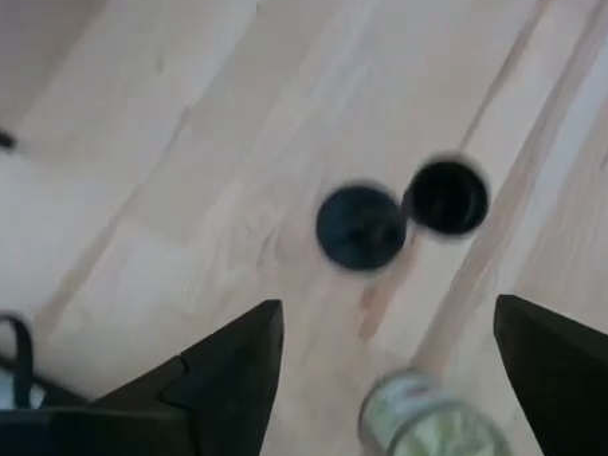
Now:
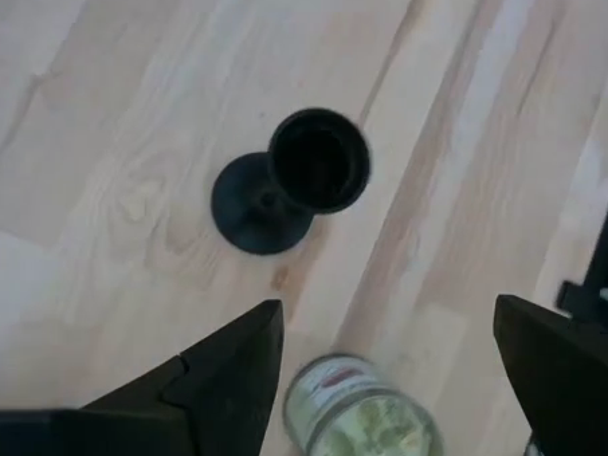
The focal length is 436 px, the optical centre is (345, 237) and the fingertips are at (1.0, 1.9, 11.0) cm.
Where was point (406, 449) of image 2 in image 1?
out of view
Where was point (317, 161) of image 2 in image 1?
[438, 196]
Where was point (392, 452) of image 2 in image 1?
out of view
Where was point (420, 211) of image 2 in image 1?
[501, 248]
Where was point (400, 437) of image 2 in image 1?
[472, 453]
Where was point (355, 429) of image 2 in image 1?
[431, 438]
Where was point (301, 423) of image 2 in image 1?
[380, 428]
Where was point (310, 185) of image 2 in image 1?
[431, 213]
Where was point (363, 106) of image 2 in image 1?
[456, 150]
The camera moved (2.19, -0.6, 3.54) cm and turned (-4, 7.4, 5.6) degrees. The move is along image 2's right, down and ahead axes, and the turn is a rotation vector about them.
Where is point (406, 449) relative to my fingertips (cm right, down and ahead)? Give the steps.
Match in image 1: out of view, so can't triangulate
Depth by eye ≈ 22.8 cm
Right of the camera = (x - centre x) × depth / focal length = (406 - 345) × 22.8 / 436 = 3.2 cm
Down from the camera = (y - centre y) × depth / focal length = (449 - 237) × 22.8 / 436 = 11.1 cm
Offset = (right, down, depth) - fingertips = (3.2, 11.1, 22.8) - (1.0, 1.9, 11.0) = (2.2, 9.2, 11.8) cm
Would closing now pinch that exact spot? no
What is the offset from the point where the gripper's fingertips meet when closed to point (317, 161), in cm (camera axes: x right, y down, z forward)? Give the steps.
Match in image 1: (438, 196)
Lens distortion: small
Corrected for the turn = (438, 196) rotated by (4, -7.4, -5.6) degrees = (375, 160)
Parallax in x = 375 - 317 = 58 px
Pixels from centre = 375 - 345 = 30 px
Depth = (focal length × move right - pixels from centre × move ahead) / parallax = (436 × 2.19 - 30 × 3.54) / 58 = (954.84 - 106.2) / 58 = 848.64 / 58 = 14.6 cm
Right of the camera = (x - centre x) × depth / focal length = (317 - 345) × 14.6 / 436 = -0.9 cm
Down from the camera = (y - centre y) × depth / focal length = (161 - 237) × 14.6 / 436 = -2.5 cm
Offset = (right, down, depth) - fingertips = (-0.9, -2.5, 14.6) - (1.0, 1.9, 11.0) = (-1.9, -4.4, 3.6) cm
Would closing now pinch that exact spot? no
